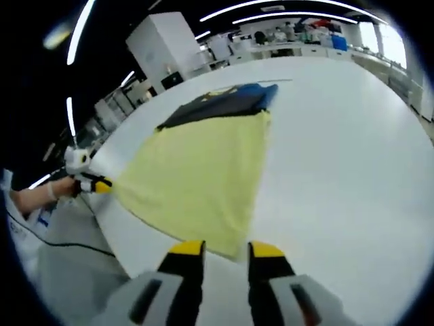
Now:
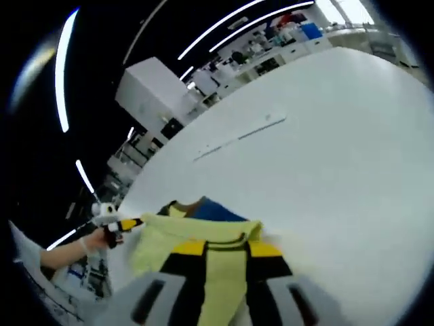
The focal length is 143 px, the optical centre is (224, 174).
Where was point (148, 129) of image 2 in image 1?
[147, 77]
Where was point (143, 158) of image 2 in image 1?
[130, 107]
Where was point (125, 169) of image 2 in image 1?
[111, 115]
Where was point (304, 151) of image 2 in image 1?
[301, 91]
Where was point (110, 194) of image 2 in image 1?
[90, 139]
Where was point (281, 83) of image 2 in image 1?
[294, 65]
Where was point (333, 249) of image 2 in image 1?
[317, 119]
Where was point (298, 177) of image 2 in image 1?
[296, 97]
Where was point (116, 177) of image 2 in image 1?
[100, 122]
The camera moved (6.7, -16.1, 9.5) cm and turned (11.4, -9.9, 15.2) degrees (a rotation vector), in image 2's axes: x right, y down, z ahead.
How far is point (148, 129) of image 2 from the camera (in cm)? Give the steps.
Match in image 1: (147, 77)
Lens distortion: too large to triangulate
Depth ≈ 285.2 cm
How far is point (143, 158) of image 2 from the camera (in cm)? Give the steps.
Match in image 1: (130, 107)
Lens distortion: too large to triangulate
Depth ≈ 572.4 cm
